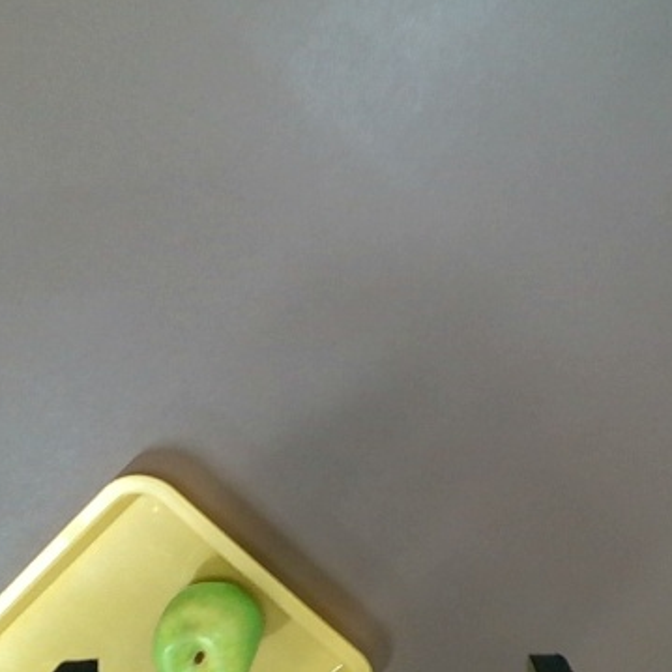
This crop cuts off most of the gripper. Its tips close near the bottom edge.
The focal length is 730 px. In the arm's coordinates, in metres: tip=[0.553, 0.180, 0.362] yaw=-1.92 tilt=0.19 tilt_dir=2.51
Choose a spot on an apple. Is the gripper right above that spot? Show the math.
Apple: pixel (212, 628)
Going straight down, the gripper lands at: (371, 339)
Offset right in the picture ≈ -0.111 m
Offset up in the picture ≈ -0.195 m
Picture right, in the arm's axes = (cos(yaw), sin(yaw)) = (cos(-1.92), sin(-1.92)) = (-0.342, -0.940)
Picture up, in the arm's axes = (-sin(yaw), cos(yaw)) = (0.940, -0.342)
Move = offset right × picture right + offset up × picture up = -0.111 × (-0.342, -0.940) + (-0.195) × (0.940, -0.342) = (-0.145, 0.171) m
New position = tip + move = (0.553, 0.180) + (-0.145, 0.171) = (0.408, 0.351) m
Length of the move = √((-0.145)² + 0.171²) = 0.224 m
Lined up (within 0.02 m)? 0.224 ≥ 0.02, so no
